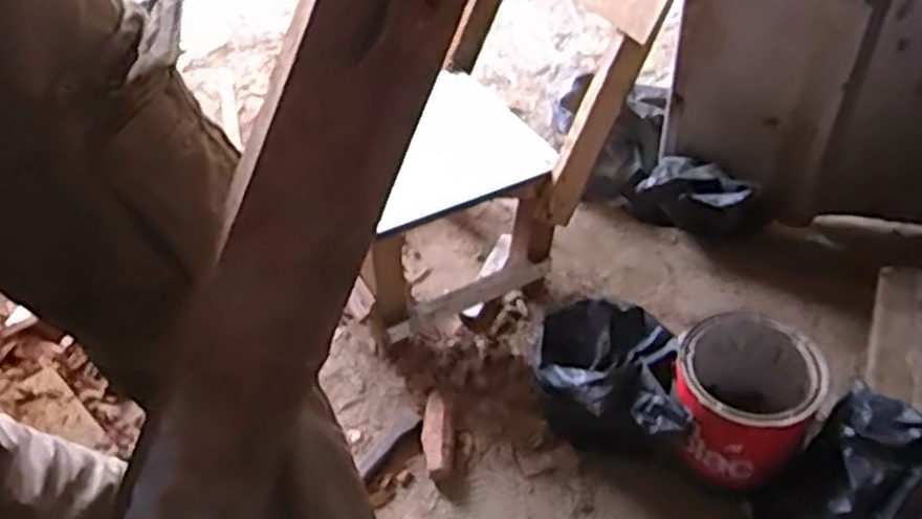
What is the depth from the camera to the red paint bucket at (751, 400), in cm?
92.3
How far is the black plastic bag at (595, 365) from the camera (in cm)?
95.2
